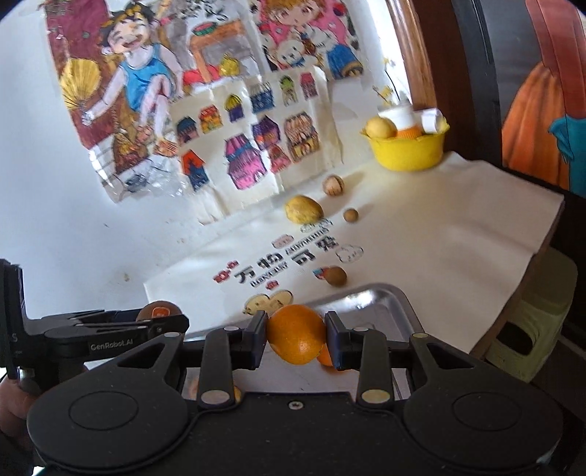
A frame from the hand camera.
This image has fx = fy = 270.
Looking through the camera, the kiwi at <158, 310> is about 24.0 centimeters away.
Measured from the camera, the farther of the orange at <296, 334> and the point at <364, 234> is the point at <364, 234>.
When the point at <502, 229> and the point at <474, 189> are compared by distance to the camera, the closer is the point at <502, 229>.
From the viewpoint of this photo, the point at <344, 349> is 9.8 centimeters away.
Measured in 3D, the distance from the orange at <296, 334> to the kiwi at <158, 310> is 17.8 centimeters.
